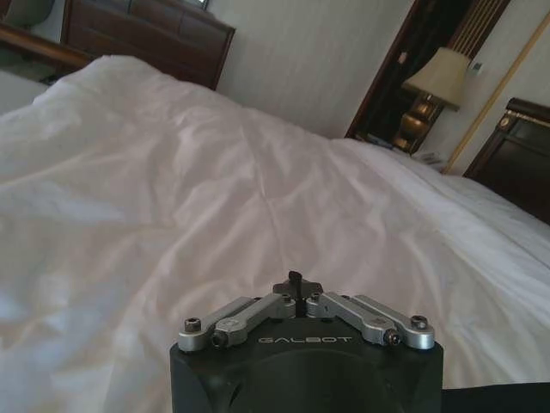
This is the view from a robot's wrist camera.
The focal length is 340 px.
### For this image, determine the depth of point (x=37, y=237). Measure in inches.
14.2 inches

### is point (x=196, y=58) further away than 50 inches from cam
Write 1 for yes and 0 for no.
1

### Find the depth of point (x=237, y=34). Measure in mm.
3118 millimeters

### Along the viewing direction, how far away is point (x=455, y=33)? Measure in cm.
266.2 centimeters

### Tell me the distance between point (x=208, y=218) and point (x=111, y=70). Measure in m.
0.776 meters

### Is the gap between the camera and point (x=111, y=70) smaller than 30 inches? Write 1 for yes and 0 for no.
0

